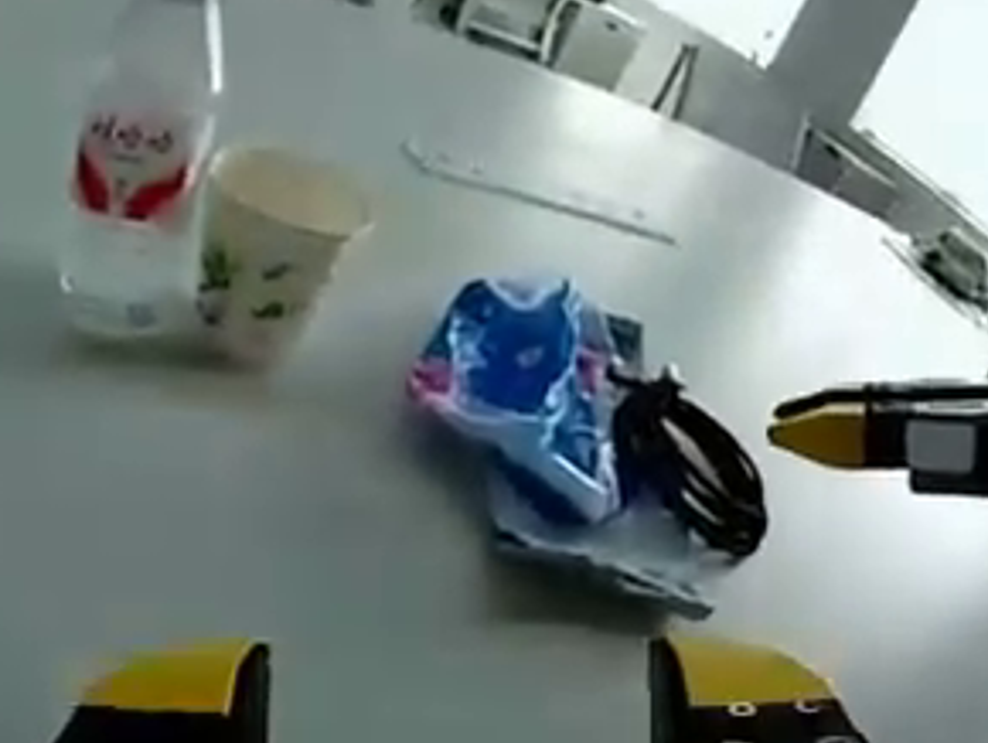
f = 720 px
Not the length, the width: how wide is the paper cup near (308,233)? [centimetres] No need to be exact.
6 cm

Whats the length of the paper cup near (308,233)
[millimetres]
89 mm

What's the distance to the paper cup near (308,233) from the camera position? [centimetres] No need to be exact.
27 cm

